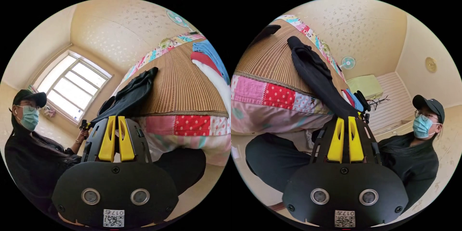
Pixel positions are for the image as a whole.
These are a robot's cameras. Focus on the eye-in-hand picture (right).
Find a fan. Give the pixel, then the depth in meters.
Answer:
[347, 62], 1.626 meters

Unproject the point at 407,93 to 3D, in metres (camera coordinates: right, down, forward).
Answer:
(3.126, -1.307, 2.662)

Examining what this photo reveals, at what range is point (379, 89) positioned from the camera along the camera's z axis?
279.5 cm

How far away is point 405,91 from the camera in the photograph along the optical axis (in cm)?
268.4

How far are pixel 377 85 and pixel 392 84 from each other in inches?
40.84

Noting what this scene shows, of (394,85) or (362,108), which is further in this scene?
(394,85)

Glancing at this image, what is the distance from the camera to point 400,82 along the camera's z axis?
2.746 metres

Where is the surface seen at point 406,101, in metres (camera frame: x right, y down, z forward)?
(3.006, -0.848, 2.695)

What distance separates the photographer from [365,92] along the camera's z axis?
9.360 ft

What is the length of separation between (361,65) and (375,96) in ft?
4.871

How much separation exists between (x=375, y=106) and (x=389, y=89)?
117.4 centimetres

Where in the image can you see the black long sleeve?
(315, 72)

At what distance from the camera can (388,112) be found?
3.083m

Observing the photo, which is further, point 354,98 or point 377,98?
point 377,98

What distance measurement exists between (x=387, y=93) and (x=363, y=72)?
157.4 centimetres

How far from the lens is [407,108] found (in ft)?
8.814

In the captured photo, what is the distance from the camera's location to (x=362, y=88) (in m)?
2.859

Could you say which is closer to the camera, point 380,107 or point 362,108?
point 362,108

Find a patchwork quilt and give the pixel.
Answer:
(276,96)

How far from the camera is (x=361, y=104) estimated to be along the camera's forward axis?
4.309 feet
